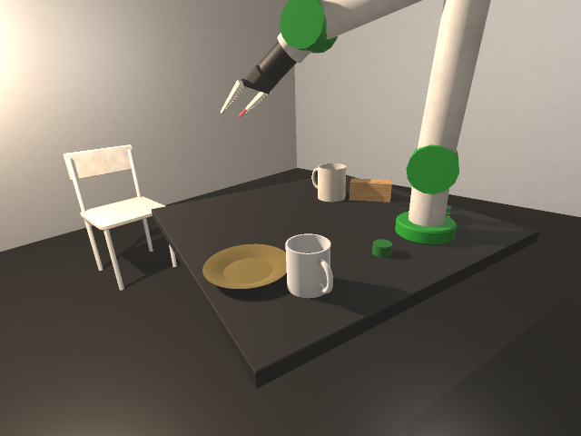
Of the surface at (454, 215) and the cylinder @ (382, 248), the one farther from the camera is the surface at (454, 215).
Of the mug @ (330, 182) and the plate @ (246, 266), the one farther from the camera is the mug.
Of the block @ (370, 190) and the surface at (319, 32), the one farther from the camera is the block @ (370, 190).
